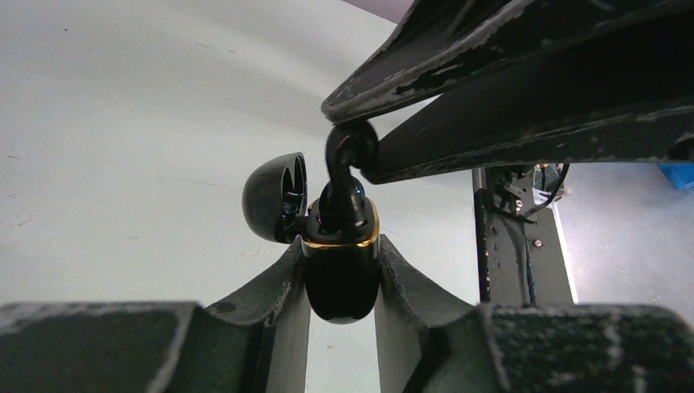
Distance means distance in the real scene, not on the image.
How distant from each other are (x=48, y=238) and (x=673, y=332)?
368 millimetres

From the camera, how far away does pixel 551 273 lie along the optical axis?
43.1cm

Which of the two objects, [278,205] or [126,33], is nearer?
[278,205]

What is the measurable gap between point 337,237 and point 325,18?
56.4 cm

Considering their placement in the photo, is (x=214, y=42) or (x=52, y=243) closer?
(x=52, y=243)

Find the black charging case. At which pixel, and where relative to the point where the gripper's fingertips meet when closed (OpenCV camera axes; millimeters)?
(343,283), offset (0, 5, -53)

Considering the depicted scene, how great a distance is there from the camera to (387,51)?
9.5 cm

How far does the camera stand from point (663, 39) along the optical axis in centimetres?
7.2

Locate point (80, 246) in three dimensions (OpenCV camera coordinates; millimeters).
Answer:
(-219, 40, 284)

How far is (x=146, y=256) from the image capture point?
296 mm

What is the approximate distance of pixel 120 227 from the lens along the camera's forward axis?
11.87 inches

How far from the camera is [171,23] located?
0.452 m

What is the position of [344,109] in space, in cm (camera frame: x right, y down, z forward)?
(-0.1, -2.3, 9.4)

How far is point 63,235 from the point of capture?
284 mm

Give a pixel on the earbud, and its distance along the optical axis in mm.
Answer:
(347,168), 100 mm

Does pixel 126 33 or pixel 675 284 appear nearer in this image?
pixel 126 33

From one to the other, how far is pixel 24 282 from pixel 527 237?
0.509 metres

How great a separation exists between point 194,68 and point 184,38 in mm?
54

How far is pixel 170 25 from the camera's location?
1.472ft
